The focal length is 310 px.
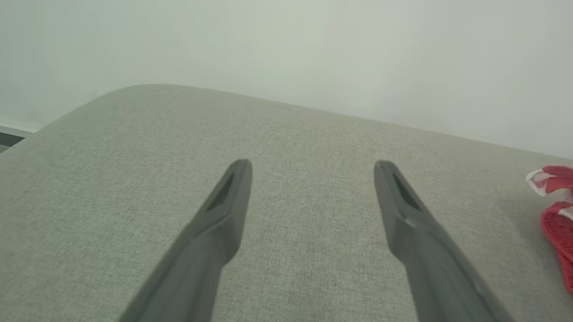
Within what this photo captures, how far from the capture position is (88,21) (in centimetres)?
62.5

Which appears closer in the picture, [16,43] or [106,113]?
[106,113]

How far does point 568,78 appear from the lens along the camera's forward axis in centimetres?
52.6

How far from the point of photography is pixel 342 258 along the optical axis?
221mm

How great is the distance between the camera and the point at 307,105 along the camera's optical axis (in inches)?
25.10

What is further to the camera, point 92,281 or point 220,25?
point 220,25

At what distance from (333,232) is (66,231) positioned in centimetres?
19.7

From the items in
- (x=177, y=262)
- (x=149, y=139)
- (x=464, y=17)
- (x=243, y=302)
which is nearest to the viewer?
(x=177, y=262)

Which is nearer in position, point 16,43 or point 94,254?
point 94,254

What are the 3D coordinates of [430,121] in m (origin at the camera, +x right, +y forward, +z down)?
(0.294, 0.612, -0.080)

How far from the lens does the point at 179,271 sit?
2.71 inches

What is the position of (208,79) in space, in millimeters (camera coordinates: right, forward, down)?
(-161, 643, -169)

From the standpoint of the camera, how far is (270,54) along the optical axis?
59.8cm

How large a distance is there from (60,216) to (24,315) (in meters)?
0.080

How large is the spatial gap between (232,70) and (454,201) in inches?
19.25

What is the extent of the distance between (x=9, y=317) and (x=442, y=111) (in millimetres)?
661

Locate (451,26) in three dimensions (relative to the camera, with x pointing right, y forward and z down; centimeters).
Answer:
(29.1, 52.1, -23.7)

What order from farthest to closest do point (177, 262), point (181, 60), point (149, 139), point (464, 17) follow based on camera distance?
point (181, 60) → point (464, 17) → point (149, 139) → point (177, 262)

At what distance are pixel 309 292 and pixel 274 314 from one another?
0.027 metres

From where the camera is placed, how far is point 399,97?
23.58 inches

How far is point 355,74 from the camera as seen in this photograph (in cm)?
59.0

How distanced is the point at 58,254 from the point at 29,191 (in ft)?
0.275

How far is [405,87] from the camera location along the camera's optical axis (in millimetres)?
587
